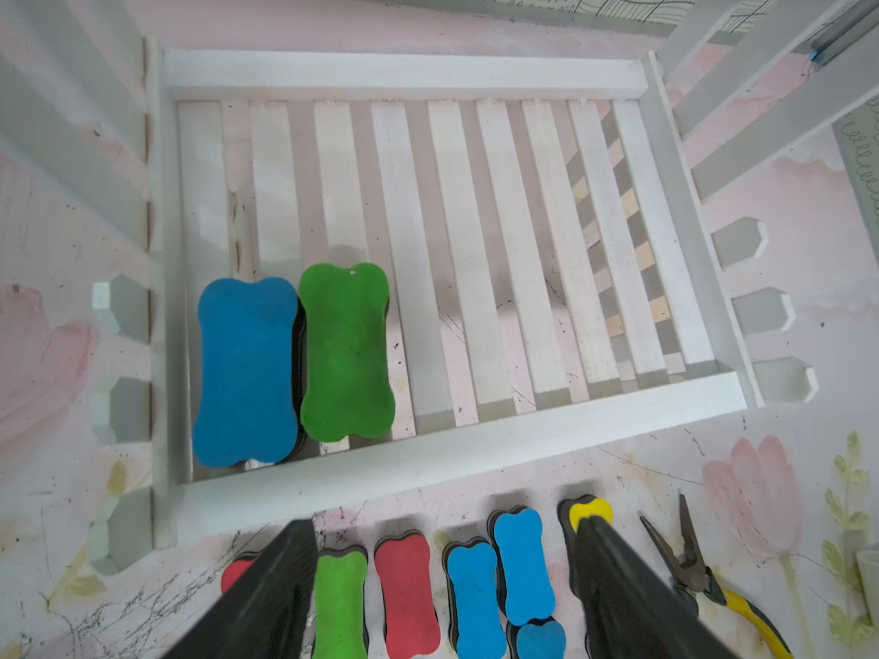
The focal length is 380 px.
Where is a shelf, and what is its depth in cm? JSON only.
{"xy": [462, 450], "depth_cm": 16.7}
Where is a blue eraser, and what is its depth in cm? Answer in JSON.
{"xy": [245, 372], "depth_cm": 15.0}
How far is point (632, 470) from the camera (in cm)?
33.4
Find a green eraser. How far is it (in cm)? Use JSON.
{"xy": [345, 351], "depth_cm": 15.7}
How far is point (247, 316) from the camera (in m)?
0.155
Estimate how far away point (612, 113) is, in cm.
24.1
